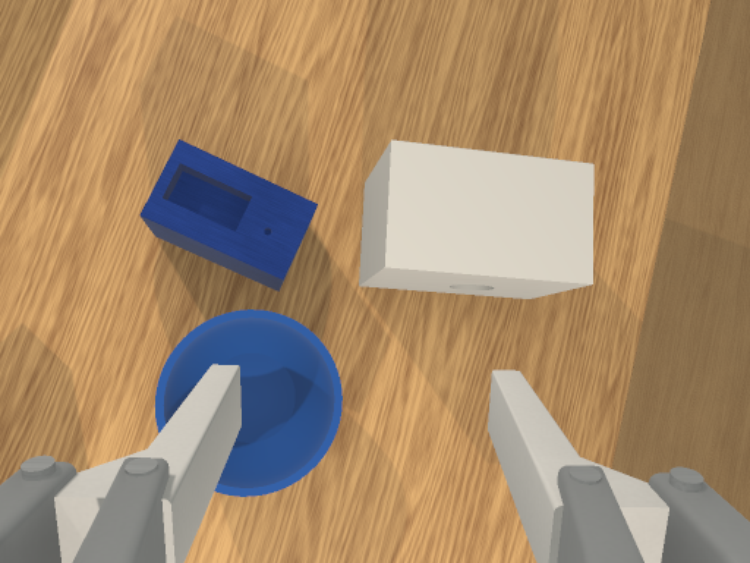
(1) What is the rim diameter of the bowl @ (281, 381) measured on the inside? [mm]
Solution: 93 mm
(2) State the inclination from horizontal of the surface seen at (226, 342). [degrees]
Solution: 62 deg
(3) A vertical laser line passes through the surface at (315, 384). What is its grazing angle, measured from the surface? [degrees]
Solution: 26 deg
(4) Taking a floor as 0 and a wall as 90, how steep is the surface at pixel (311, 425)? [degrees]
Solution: 65 deg
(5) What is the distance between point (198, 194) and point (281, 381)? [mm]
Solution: 126 mm
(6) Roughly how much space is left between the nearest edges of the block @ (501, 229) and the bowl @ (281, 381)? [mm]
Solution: 49 mm
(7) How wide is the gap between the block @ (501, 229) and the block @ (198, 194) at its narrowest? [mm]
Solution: 36 mm
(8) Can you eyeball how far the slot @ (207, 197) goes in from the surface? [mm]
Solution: 15 mm
